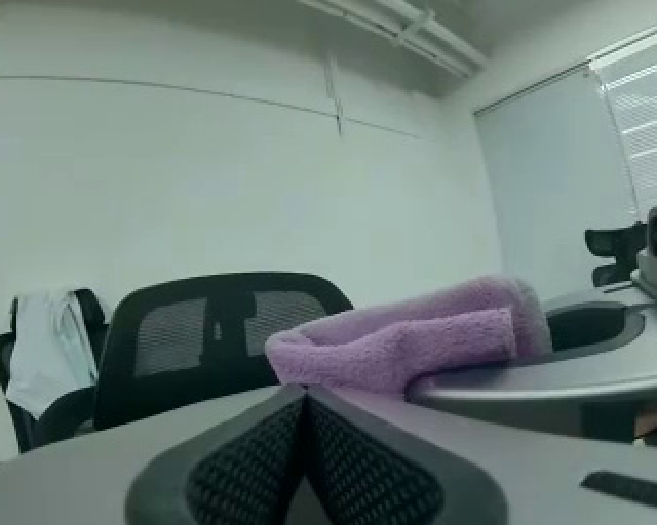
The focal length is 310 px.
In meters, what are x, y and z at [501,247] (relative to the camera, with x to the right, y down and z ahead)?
(1.459, -0.112, 2.461)

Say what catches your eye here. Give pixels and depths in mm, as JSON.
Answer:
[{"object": "cloth", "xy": [417, 329], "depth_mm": 112}]

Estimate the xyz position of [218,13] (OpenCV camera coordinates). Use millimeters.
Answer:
(-666, -1552, 1516)

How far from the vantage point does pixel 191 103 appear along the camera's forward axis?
137.8 centimetres

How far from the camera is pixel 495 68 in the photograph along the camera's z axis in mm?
2233

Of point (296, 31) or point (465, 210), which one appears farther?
point (465, 210)

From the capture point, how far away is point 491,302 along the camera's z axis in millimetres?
115

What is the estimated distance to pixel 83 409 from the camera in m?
0.294

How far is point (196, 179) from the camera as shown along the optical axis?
136.0 centimetres

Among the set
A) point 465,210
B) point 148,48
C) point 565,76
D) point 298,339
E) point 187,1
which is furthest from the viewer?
point 465,210

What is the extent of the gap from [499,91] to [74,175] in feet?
9.879

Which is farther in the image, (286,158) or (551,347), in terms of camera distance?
(286,158)

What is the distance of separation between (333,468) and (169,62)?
186.0 centimetres

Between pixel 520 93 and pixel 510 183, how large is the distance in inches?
29.68

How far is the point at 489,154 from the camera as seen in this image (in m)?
2.436

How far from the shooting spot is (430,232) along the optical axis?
2305 mm

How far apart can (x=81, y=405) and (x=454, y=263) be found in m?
2.525

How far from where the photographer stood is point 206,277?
0.387 m
